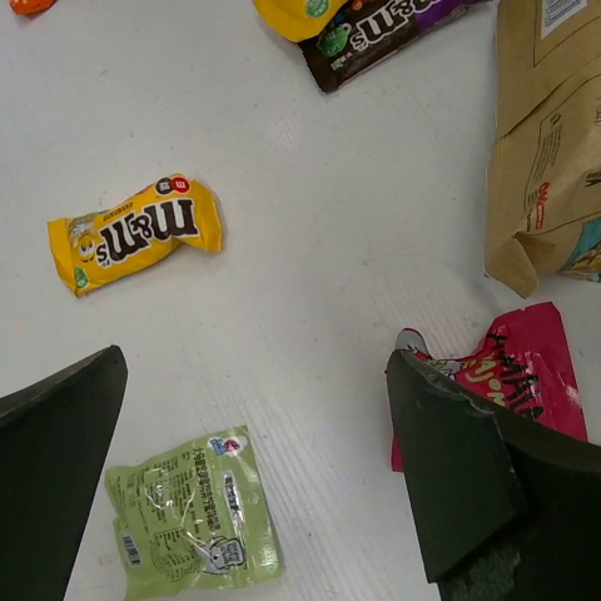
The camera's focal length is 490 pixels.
* **the yellow packet near [102, 247] depth along approach from the fingertips:** 16.3 cm
* **the yellow packet near [102, 247] horizontal offset from tool tip:** 11.5 cm to the left
* **the tan chip bag near [582, 165] left/right from fingers:** 12.9 cm to the right
* **measured fingertip distance to the light green packet near [193, 529]:** 19.1 cm
* **forward reach from the fingertips to the tan chip bag near [582, 165]:** 8.7 cm
